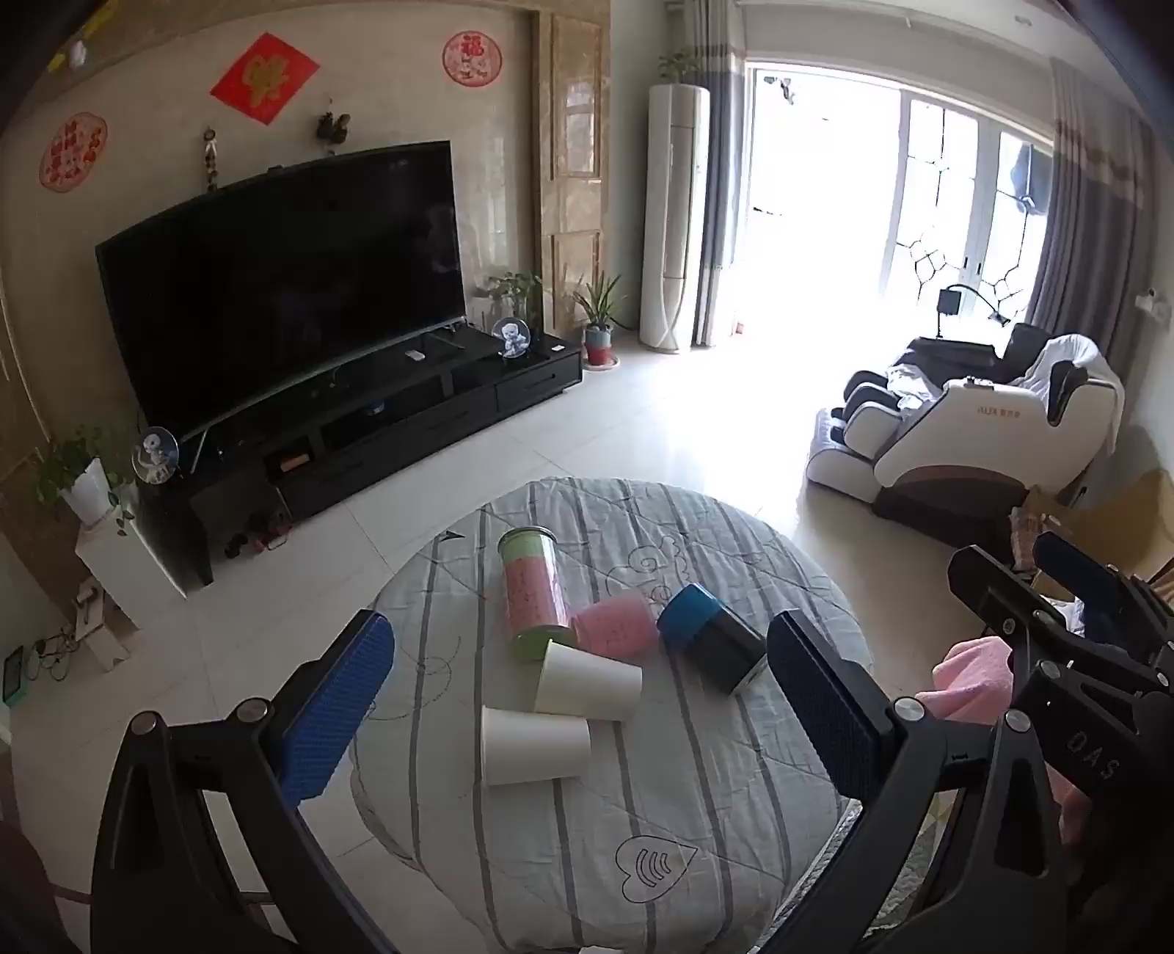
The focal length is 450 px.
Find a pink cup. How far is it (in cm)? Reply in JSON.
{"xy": [617, 627], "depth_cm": 40.1}
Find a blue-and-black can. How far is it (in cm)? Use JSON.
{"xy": [698, 627], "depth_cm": 39.5}
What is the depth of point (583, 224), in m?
2.156
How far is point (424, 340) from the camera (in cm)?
185.3
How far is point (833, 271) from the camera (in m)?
2.356
